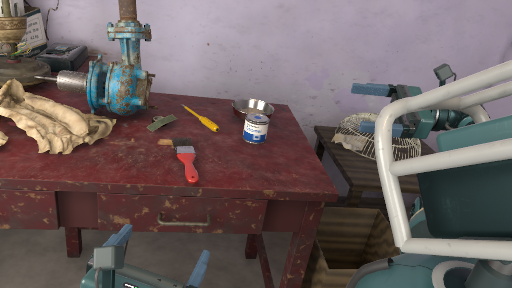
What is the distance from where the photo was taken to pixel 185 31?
1.695m

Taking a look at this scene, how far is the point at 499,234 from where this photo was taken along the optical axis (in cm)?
34.1

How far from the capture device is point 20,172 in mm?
848

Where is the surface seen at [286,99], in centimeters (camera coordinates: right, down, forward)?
(15.5, -22.6, 192.2)

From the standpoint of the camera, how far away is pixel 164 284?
456 millimetres

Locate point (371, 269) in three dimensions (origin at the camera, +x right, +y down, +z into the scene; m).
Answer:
(0.142, 0.155, 0.466)

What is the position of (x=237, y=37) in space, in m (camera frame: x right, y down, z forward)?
(-0.085, -0.491, 1.741)

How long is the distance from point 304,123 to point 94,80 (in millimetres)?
1169

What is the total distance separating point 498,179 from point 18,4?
5.567 feet

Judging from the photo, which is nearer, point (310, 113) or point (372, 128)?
point (372, 128)

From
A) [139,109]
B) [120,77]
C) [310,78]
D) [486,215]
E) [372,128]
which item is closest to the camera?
[486,215]

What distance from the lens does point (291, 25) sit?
1.751 m

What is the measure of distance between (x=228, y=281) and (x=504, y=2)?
1868 mm

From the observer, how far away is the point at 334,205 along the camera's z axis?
1.998m

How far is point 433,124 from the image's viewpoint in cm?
68.4

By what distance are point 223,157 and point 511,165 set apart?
78.8 centimetres

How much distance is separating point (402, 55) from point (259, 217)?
4.383 ft

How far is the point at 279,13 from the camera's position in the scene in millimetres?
1718

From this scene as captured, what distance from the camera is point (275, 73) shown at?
6.066 ft

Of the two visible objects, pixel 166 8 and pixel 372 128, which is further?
pixel 166 8

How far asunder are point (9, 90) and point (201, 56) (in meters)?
0.824

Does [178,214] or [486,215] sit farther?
[178,214]

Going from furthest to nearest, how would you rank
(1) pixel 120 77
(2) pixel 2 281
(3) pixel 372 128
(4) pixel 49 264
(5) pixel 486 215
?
(4) pixel 49 264, (2) pixel 2 281, (1) pixel 120 77, (3) pixel 372 128, (5) pixel 486 215
